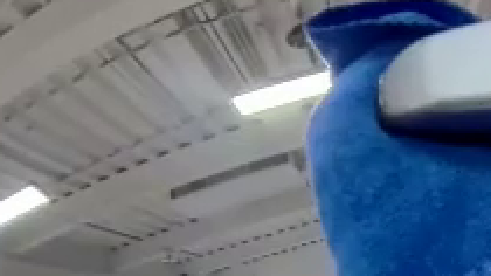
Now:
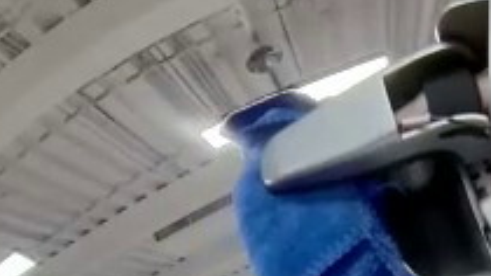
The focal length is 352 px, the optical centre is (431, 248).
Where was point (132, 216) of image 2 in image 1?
[151, 170]
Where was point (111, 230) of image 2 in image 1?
[128, 180]
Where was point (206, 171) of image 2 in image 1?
[232, 137]
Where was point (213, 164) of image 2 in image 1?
[240, 131]
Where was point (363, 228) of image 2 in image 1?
moved
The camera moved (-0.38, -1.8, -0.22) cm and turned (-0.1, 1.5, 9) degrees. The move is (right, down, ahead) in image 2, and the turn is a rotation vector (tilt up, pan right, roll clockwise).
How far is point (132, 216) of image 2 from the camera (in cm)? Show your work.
Match in image 1: (151, 170)
Lens distortion: too large to triangulate
Depth by eye ≈ 250.2 cm
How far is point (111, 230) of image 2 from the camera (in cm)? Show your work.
Match in image 1: (128, 180)
Lens distortion: too large to triangulate
Depth by eye ≈ 246.6 cm
